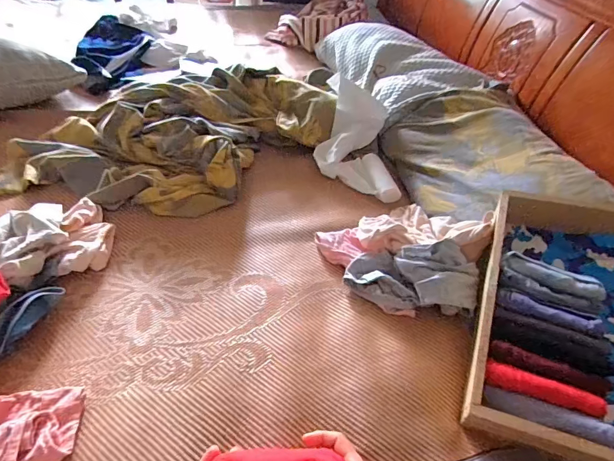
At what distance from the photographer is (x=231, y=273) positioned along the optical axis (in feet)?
2.168

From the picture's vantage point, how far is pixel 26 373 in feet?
1.655

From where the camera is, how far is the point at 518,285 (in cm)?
55.6

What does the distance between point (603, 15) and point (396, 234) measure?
0.733 meters

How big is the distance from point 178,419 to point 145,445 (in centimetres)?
4.4

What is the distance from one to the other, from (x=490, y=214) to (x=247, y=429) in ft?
1.691

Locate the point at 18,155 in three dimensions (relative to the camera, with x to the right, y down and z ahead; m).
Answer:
(-0.590, -0.154, 0.798)

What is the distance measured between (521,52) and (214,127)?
0.838m

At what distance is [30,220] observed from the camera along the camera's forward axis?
63.1 centimetres

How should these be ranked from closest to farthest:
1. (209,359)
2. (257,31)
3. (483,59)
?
(209,359), (483,59), (257,31)

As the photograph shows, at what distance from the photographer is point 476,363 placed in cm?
50.2

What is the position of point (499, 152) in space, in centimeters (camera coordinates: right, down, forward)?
(40.8, -16.4, 82.4)

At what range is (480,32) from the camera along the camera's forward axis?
1192 millimetres

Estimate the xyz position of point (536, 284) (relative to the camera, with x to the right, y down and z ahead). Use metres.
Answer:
(0.327, 0.078, 0.556)

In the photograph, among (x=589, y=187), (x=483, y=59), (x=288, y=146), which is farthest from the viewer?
(x=483, y=59)

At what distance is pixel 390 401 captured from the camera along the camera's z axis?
522mm

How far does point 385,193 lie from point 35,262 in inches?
24.91

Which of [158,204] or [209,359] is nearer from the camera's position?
[209,359]

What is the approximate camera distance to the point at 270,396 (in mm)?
513

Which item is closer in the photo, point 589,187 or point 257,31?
point 589,187

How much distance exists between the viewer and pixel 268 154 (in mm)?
885

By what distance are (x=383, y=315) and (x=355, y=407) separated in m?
0.155

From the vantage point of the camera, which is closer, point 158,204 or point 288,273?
point 288,273
